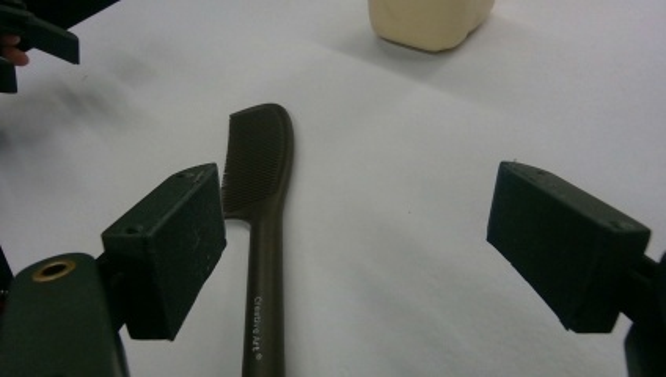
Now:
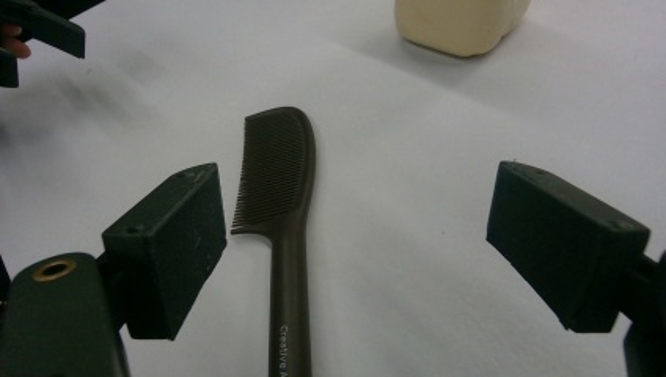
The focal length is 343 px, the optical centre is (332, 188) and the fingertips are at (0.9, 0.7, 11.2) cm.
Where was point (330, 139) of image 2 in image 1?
[309, 132]
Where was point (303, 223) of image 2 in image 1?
[281, 208]
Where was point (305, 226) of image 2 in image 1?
[282, 211]
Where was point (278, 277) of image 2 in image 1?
[254, 255]
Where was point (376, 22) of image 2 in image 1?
[352, 22]
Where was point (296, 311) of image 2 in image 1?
[270, 287]
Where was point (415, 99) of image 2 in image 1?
[388, 93]
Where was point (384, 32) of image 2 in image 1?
[360, 31]
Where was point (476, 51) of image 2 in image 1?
[445, 45]
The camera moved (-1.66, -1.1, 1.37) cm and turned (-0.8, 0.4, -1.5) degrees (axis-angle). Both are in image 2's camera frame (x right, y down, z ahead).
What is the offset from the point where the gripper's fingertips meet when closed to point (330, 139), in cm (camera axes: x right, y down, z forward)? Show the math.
In image 1: (309, 132)
Lens distortion: small
Without the rotation = (309, 132) rotated by (0.8, -0.4, 1.5) degrees = (308, 126)
Disparity in x = 308 - 330 = -22 px
Pixels from centre = 308 - 332 = -24 px
Depth = (focal length * move right - pixels from centre * move ahead) / disparity = (343 * (-1.66) - (-24) * 1.37) / (-22) = (-569.38 - (-32.88)) / (-22) = -536.5 / (-22) = 24.4 cm
Right of the camera = (x - centre x) * depth / focal length = (330 - 332) * 24.4 / 343 = -0.1 cm
Down from the camera = (y - centre y) * depth / focal length = (139 - 188) * 24.4 / 343 = -3.5 cm
Offset = (right, down, depth) - fingertips = (-0.1, -3.5, 24.4) - (0.9, 0.7, 11.2) = (-1.0, -4.2, 13.2) cm
Between the fingers? no
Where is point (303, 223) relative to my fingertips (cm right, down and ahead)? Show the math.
In image 1: (281, 208)
Lens distortion: small
Without the rotation = (281, 208) rotated by (0.8, -0.4, 1.5) degrees = (278, 202)
Disparity in x = 278 - 303 = -25 px
Pixels from centre = 278 - 332 = -54 px
Depth = (focal length * move right - pixels from centre * move ahead) / disparity = (343 * (-1.66) - (-54) * 1.37) / (-25) = (-569.38 - (-73.98)) / (-25) = -495.4 / (-25) = 19.8 cm
Right of the camera = (x - centre x) * depth / focal length = (303 - 332) * 19.8 / 343 = -1.7 cm
Down from the camera = (y - centre y) * depth / focal length = (223 - 188) * 19.8 / 343 = 2.0 cm
Offset = (right, down, depth) - fingertips = (-1.7, 2.0, 19.8) - (0.9, 0.7, 11.2) = (-2.6, 1.3, 8.6) cm
Between the fingers? no
